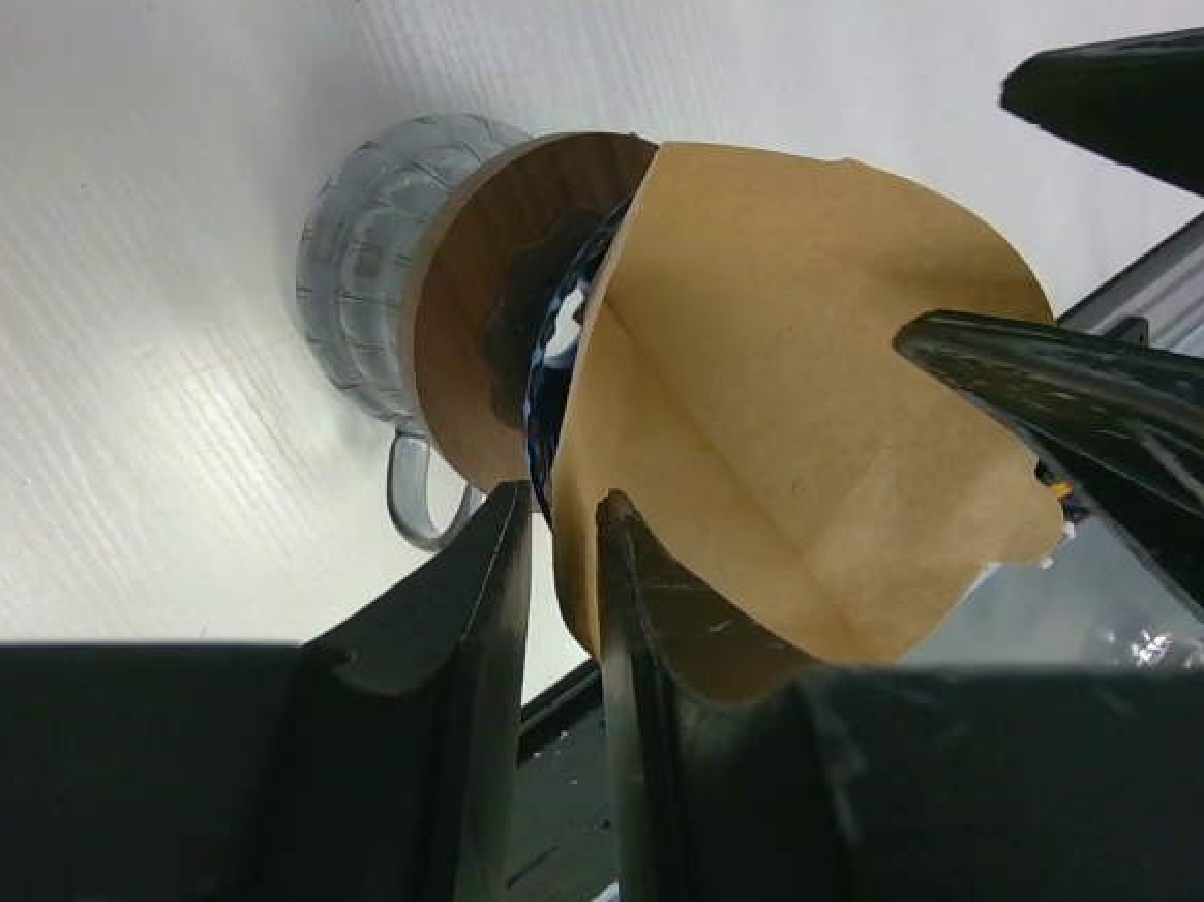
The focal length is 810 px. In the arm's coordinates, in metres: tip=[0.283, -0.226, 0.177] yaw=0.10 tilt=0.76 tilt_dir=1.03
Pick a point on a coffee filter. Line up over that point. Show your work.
Coffee filter: at (814, 447)
Spot straight below the gripper: (452, 434)
Error right in the picture ≈ 0.064 m
Error up in the picture ≈ 0.001 m
Picture right, in the arm's axes = (cos(yaw), sin(yaw)) = (cos(0.10), sin(0.10)) = (0.995, 0.100)
Picture up, in the arm's axes = (-sin(yaw), cos(yaw)) = (-0.100, 0.995)
Move = error right * picture right + error up * picture up = 0.064 * (0.995, 0.100) + 0.001 * (-0.100, 0.995) = (0.064, 0.007) m
New position = tip + move = (0.283, -0.226) + (0.064, 0.007) = (0.347, -0.219) m
Distance to move = sqrt(0.064^2 + 0.007^2) = 0.064 m
Lined up to begin with (within 0.02 m)? 0.064 >= 0.02, so no
